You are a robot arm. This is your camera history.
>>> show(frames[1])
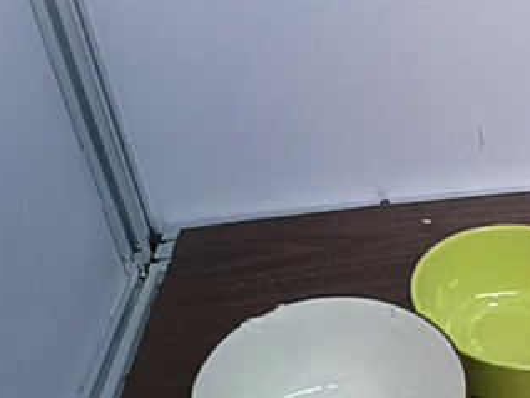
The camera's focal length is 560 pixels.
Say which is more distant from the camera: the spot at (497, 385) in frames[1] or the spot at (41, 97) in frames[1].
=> The spot at (41, 97) in frames[1]
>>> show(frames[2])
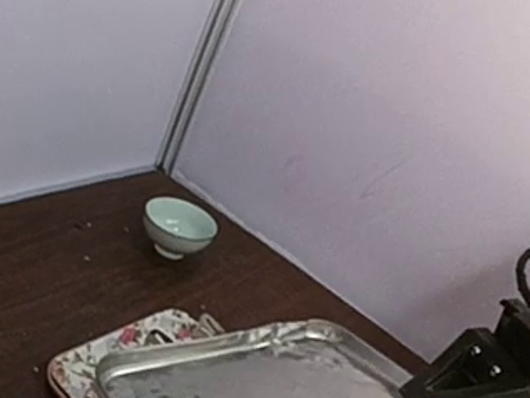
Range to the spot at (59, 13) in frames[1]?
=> Approximately 41.4 cm
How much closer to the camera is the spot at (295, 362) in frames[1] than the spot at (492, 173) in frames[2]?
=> 57.2 cm
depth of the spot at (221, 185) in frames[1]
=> Approximately 49.8 cm
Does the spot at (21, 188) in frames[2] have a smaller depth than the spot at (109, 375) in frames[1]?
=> No
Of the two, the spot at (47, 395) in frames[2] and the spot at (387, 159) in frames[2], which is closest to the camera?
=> The spot at (47, 395) in frames[2]
